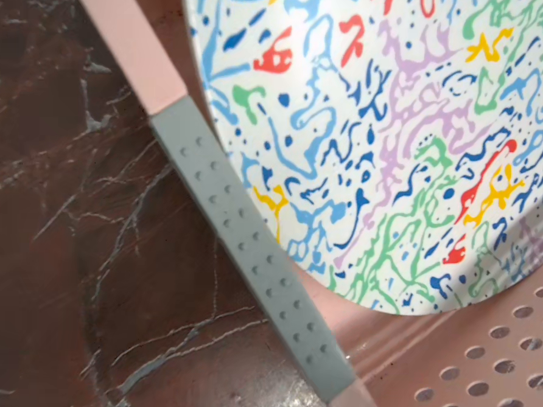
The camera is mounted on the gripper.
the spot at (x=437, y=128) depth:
0.172 m.
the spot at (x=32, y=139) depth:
0.166 m.
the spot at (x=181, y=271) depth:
0.176 m.
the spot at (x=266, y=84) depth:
0.129 m.
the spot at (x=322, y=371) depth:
0.102 m.
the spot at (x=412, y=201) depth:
0.174 m.
